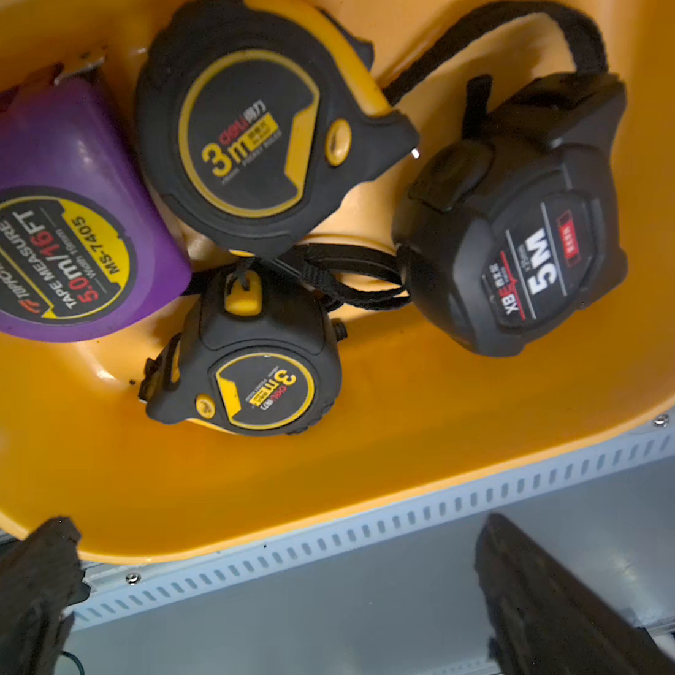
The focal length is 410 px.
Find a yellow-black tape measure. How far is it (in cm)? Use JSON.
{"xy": [270, 124], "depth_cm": 10.3}
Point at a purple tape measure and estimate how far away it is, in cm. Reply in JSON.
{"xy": [37, 234], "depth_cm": 11.0}
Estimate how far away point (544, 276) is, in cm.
12.7
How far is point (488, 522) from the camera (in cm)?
9.3
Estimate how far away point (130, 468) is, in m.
0.17
